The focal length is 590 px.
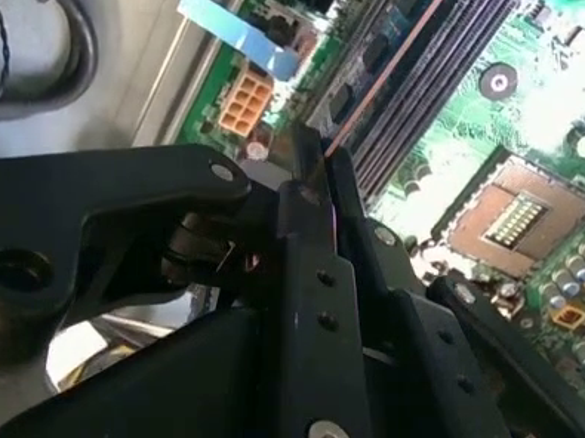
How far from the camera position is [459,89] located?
0.591 ft

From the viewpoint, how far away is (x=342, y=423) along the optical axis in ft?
0.224

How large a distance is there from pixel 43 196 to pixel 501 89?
5.73 inches

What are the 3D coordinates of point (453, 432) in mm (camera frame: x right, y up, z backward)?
(20, -26, -74)

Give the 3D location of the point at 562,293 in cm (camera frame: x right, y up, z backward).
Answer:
(10.1, -2.8, -22.0)

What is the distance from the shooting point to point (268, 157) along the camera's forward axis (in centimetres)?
18.2

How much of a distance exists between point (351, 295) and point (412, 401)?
0.060 ft

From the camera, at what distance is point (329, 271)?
0.096 metres

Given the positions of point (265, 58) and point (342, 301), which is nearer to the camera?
point (342, 301)

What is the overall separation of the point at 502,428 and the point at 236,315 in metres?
0.039

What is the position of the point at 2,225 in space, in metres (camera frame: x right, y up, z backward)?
(-0.036, -0.001, -0.072)

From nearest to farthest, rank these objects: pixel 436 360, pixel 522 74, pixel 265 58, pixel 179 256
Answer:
pixel 436 360 < pixel 179 256 < pixel 265 58 < pixel 522 74

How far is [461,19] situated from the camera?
0.162 m

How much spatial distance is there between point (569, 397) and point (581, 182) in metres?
0.121

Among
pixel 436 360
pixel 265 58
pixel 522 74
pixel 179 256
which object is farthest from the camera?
pixel 522 74

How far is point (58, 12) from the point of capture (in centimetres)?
18.0

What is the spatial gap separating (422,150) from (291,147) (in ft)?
0.211

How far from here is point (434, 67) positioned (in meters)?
0.171

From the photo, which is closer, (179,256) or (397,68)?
(179,256)

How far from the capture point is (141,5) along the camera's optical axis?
0.584 ft

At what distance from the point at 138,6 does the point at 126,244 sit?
110mm

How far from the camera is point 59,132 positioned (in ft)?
0.666
